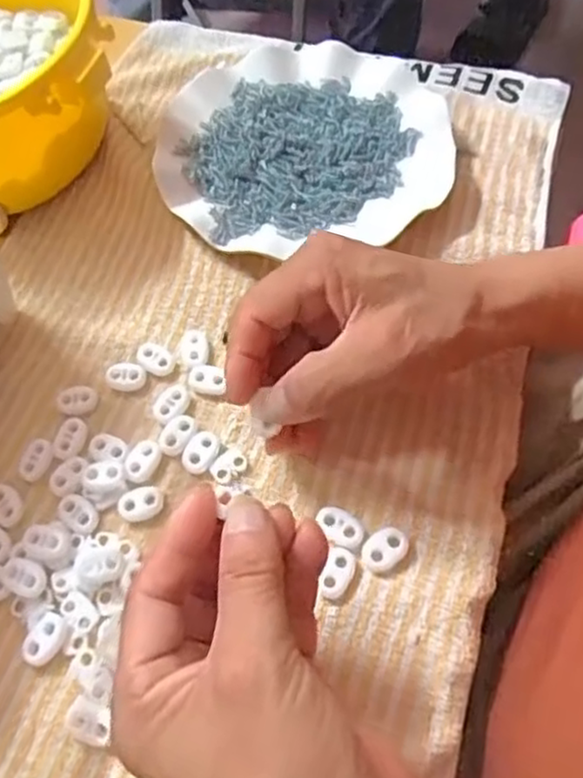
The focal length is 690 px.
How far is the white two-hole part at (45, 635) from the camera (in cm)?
30.9
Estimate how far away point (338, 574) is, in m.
0.307
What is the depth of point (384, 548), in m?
0.308
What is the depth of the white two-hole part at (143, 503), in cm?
33.9
